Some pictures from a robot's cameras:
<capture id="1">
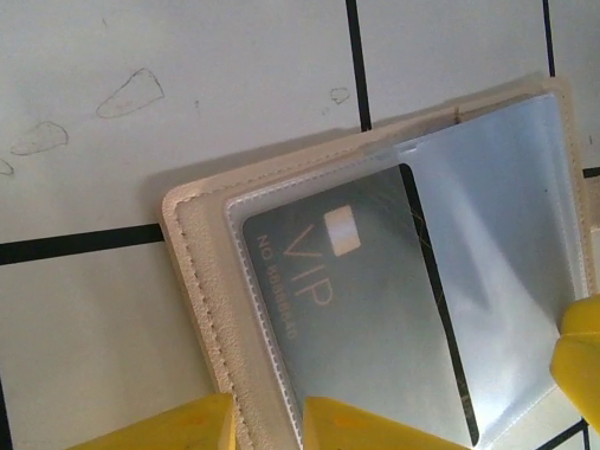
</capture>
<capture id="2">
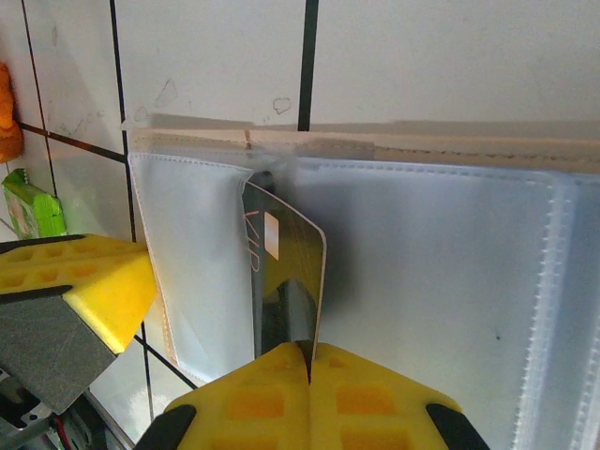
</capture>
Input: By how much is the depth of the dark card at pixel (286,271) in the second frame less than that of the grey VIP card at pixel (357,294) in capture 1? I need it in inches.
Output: 0.9 in
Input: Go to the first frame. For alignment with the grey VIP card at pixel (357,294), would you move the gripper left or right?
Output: right
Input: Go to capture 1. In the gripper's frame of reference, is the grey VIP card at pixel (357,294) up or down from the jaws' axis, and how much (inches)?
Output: 0.3 in up
